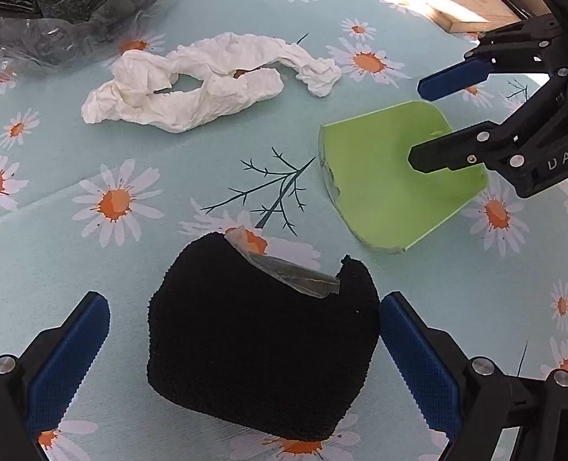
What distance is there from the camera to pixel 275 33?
248 millimetres

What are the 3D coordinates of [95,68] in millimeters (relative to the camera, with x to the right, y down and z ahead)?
(-147, -127, 211)

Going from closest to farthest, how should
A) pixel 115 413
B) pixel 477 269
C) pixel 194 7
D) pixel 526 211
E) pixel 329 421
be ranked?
pixel 329 421 < pixel 115 413 < pixel 477 269 < pixel 526 211 < pixel 194 7

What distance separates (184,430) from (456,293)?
0.16m

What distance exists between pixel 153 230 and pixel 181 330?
0.259 feet

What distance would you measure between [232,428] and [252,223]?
10.4 cm

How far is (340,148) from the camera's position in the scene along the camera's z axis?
184 millimetres

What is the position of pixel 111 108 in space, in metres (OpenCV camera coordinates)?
(-0.096, -0.068, 0.162)

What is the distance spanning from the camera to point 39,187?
16.5 cm

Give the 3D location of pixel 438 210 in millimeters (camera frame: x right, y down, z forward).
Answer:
(92, -10, 183)

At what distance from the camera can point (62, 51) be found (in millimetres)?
173

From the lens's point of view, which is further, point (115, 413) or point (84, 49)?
point (84, 49)

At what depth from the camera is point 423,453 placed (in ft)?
0.44

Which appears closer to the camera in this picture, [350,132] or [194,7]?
[350,132]

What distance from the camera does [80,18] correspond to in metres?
0.16

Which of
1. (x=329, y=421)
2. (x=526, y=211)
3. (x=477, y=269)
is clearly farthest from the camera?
(x=526, y=211)

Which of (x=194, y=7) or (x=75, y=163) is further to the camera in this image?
(x=194, y=7)

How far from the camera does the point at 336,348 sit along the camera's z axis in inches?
4.17

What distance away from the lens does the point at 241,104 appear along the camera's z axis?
18.9 centimetres

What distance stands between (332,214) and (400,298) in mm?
82

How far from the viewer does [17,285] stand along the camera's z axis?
0.14m

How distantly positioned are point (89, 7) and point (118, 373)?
218mm

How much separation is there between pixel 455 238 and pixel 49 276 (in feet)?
0.77
